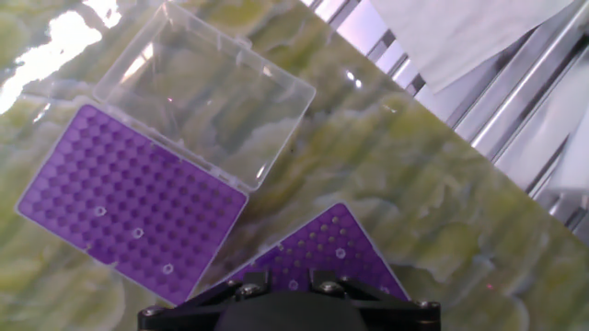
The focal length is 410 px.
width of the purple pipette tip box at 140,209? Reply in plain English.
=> The purple pipette tip box at 140,209 has a width of 7.9cm.
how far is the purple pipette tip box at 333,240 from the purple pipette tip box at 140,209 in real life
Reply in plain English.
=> Taking depth into account, the purple pipette tip box at 140,209 and the purple pipette tip box at 333,240 are 12.3cm apart.
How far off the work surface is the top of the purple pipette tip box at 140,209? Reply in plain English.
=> Measured up from the work surface, the highest point of the purple pipette tip box at 140,209 is at 4.5cm.
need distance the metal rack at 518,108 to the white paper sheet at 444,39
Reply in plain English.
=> The segment joining the metal rack at 518,108 and the white paper sheet at 444,39 has a length of 7.8cm.
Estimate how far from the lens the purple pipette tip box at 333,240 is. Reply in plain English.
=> The distance between the lens and the purple pipette tip box at 333,240 is 26.5cm.
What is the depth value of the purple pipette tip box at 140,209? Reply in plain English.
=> The estimated depth of the purple pipette tip box at 140,209 from the camera is 26.0cm.
